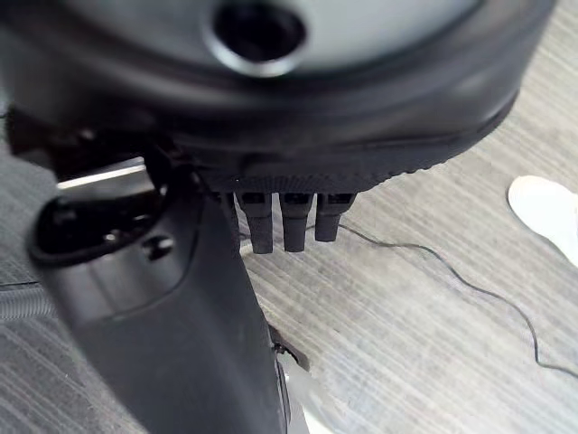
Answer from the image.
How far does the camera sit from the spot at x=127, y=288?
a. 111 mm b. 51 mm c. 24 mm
b.

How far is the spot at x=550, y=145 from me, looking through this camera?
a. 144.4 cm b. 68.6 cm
b.

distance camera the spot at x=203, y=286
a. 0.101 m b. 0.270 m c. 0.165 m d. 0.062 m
d.

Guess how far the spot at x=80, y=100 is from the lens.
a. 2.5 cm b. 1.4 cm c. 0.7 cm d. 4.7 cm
d.

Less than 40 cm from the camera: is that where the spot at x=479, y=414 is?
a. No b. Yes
a.

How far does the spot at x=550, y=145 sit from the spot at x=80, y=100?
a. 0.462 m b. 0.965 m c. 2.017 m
b.

